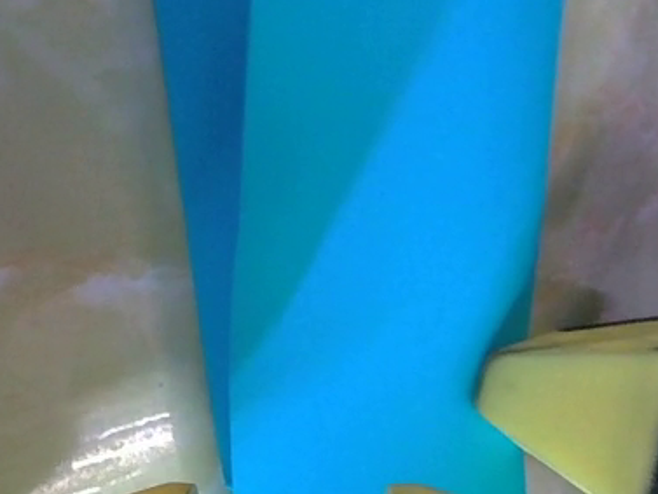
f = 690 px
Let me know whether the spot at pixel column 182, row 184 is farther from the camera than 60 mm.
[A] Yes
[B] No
[A] Yes
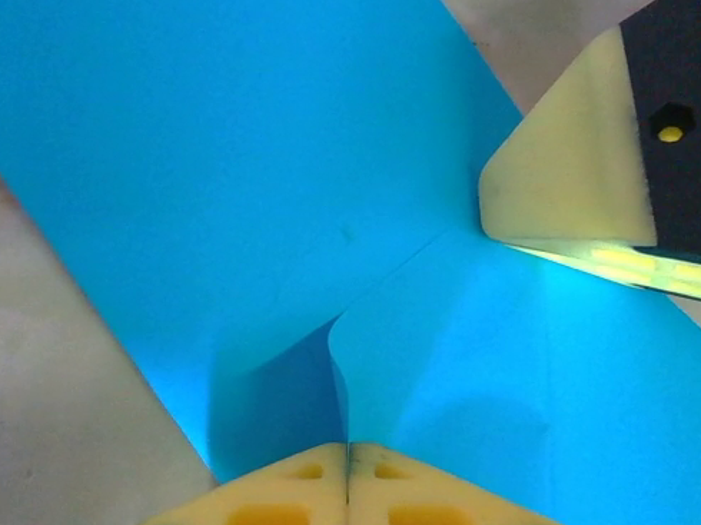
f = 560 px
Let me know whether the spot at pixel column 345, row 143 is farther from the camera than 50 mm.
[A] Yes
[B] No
[A] Yes
